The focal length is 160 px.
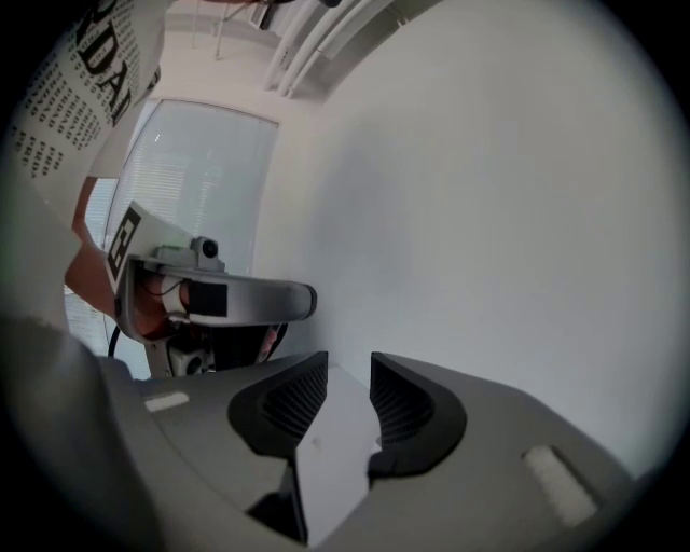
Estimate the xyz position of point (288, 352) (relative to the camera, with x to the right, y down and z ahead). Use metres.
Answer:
(-0.478, 0.644, 1.218)

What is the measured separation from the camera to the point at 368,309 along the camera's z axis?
55.9 cm

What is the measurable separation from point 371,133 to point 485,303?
2.565 feet

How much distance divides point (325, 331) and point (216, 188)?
49.24 inches

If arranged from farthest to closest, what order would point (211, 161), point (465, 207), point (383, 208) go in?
point (211, 161)
point (383, 208)
point (465, 207)

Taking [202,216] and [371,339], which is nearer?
[371,339]

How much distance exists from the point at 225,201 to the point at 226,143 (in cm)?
50.0

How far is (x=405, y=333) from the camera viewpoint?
42.9cm

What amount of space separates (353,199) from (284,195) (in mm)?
825

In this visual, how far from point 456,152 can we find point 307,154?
53.28 inches

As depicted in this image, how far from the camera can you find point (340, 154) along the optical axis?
0.79 meters

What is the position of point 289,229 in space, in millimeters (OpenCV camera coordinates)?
(-460, -359, 1247)

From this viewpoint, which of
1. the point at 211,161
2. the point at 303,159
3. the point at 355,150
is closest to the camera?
the point at 355,150

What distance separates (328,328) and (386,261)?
1.496 feet

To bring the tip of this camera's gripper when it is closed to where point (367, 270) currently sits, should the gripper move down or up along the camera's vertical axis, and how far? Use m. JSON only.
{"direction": "up", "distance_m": 0.066}

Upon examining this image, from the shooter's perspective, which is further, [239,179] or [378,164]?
[239,179]

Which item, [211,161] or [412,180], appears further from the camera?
[211,161]

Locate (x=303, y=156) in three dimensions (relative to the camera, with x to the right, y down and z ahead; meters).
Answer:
(-0.392, -1.064, 1.270)

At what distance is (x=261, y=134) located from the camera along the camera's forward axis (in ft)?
3.42

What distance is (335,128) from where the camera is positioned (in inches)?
34.21

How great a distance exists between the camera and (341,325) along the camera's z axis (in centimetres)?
68.1

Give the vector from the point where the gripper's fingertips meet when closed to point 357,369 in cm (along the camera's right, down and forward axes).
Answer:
(4.9, 31.6, 46.6)

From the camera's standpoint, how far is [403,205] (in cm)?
46.1

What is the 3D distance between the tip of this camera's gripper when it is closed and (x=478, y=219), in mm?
397

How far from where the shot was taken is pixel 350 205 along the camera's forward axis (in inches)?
26.79

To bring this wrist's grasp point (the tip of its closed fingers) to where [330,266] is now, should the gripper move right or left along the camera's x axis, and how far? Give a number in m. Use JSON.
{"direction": "left", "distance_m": 0.071}

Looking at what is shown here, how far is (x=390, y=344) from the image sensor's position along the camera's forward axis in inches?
18.34
